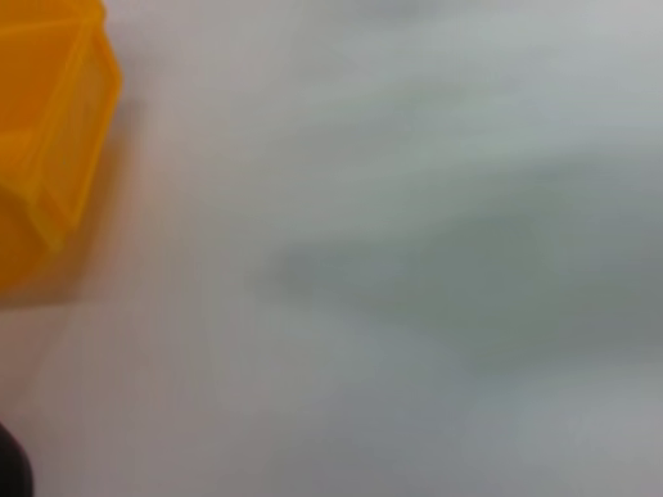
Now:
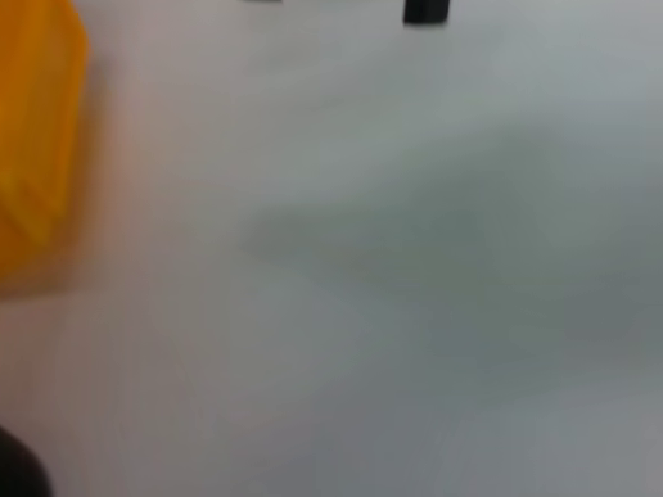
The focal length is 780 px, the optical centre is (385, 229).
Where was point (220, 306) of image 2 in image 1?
[248, 351]
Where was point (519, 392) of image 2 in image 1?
[518, 447]
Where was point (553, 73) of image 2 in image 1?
[570, 163]
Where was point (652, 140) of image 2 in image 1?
[658, 226]
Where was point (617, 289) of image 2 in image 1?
[617, 358]
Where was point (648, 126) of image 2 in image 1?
[656, 214]
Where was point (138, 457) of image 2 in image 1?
[160, 483]
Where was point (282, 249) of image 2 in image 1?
[309, 304]
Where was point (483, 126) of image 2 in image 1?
[503, 205]
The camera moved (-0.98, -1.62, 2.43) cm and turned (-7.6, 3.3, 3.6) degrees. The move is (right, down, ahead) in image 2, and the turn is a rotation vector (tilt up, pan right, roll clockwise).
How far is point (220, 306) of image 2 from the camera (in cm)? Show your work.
Same point in image 1: (248, 351)
Lens distortion: small
Corrected for the turn = (248, 351) rotated by (7.6, -3.3, -3.6) degrees = (208, 257)
Disparity in y = 257 − 306 = -49 px
Pixels from centre = 257 − 229 = 28 px
Depth = (focal length × move down − pixels from centre × move ahead) / disparity = (780 × (-1.62) − 28 × 2.43) / (-49) = (-1263.6 − 68.04) / (-49) = -1331.64 / (-49) = 27.2 cm
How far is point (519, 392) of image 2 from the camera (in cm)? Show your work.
Same point in image 1: (518, 447)
Lens distortion: small
Corrected for the turn = (518, 447) rotated by (7.6, -3.3, -3.6) degrees = (479, 331)
Disparity in y = 331 − 392 = -61 px
Pixels from centre = 331 − 229 = 102 px
Depth = (focal length × move down − pixels from centre × move ahead) / disparity = (780 × (-1.62) − 102 × 2.43) / (-61) = (-1263.6 − 247.86) / (-61) = -1511.46 / (-61) = 24.8 cm
